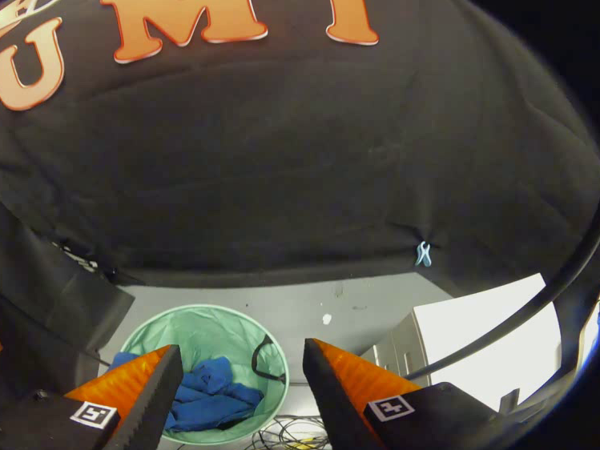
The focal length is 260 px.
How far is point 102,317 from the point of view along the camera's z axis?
0.925 m

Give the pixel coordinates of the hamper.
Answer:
(217, 327)

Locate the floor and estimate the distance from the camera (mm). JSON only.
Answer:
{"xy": [313, 307], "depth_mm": 1175}

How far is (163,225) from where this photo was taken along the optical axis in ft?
2.757

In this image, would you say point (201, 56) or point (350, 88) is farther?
point (350, 88)

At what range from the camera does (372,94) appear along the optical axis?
635 millimetres

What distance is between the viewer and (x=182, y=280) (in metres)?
1.136

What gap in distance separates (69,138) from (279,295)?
116.1 cm

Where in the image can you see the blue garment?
(209,403)

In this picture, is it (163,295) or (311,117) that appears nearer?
(311,117)

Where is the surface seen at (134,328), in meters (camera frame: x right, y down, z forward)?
(-0.808, 0.602, 1.001)

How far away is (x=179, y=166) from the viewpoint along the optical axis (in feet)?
2.230

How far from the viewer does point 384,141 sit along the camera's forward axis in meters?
0.762

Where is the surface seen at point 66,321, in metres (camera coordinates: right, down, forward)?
(-1.039, 0.503, 0.725)

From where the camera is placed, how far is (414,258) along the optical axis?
4.163 feet

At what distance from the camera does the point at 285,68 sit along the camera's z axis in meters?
0.543

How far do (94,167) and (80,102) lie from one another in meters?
0.250

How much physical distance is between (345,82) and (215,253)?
2.885ft

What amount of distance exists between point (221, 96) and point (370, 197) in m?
0.646

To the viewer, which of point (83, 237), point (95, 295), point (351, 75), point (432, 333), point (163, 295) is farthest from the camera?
point (163, 295)
